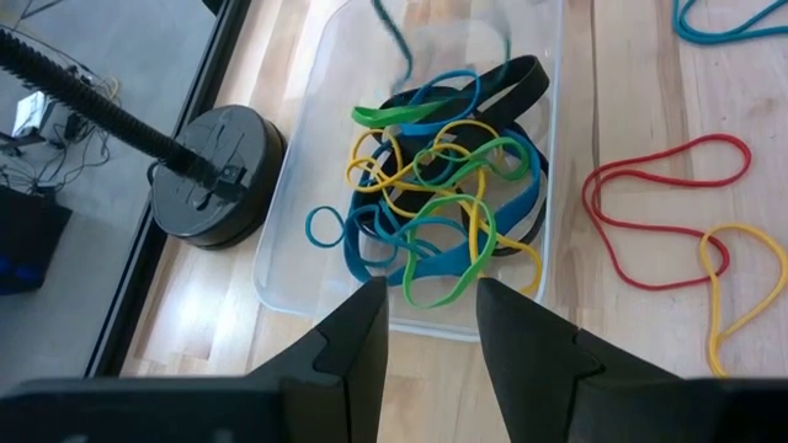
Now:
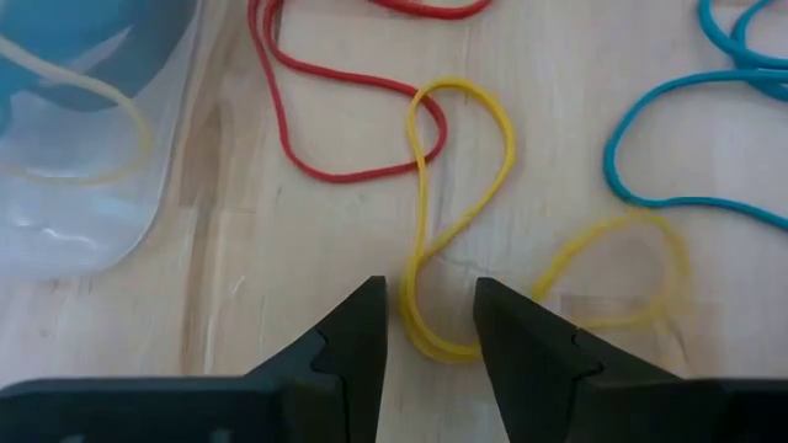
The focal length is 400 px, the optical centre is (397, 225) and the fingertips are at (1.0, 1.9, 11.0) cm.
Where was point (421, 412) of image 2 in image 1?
out of view
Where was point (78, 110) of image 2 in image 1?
[501, 257]
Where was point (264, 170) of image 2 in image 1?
[605, 285]
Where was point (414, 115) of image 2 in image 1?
[705, 247]
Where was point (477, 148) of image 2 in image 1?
[754, 266]
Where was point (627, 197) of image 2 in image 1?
out of view
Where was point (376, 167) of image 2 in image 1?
[681, 280]
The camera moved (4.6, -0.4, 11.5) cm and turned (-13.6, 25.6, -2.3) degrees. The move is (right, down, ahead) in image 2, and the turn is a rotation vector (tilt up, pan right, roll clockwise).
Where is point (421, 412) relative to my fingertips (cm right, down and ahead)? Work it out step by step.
Match in image 1: out of view, so can't triangulate
Estimated depth ≈ 10.5 cm
Right of the camera = (x - centre x) × depth / focal length = (421 - 397) × 10.5 / 400 = 0.6 cm
Down from the camera = (y - centre y) × depth / focal length = (412 - 225) × 10.5 / 400 = 4.9 cm
From the fingertips = (right, down, depth) - fingertips = (0.6, 4.9, 10.5) - (1.0, 1.9, 11.0) = (-0.4, 3.0, -0.5) cm
Between the fingers? no
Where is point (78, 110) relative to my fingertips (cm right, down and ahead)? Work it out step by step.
Match in image 1: (501, 257)
Lens distortion: small
Corrected for the turn = (501, 257) rotated by (13.6, -25.6, 2.3) degrees = (319, 161)
Disparity in x = 319 - 78 = 241 px
Pixels from centre = 319 - 397 = -78 px
Depth = (focal length × move right - pixels from centre × move ahead) / disparity = (400 × 4.6 - (-78) × 11.5) / 241 = (1840 - (-897)) / 241 = 2737 / 241 = 11.4 cm
Right of the camera = (x - centre x) × depth / focal length = (78 - 397) × 11.4 / 400 = -9.1 cm
Down from the camera = (y - centre y) × depth / focal length = (110 - 225) × 11.4 / 400 = -3.3 cm
From the fingertips = (right, down, depth) - fingertips = (-9.1, -3.3, 11.4) - (1.0, 1.9, 11.0) = (-10.1, -5.2, 0.4) cm
Between the fingers? no
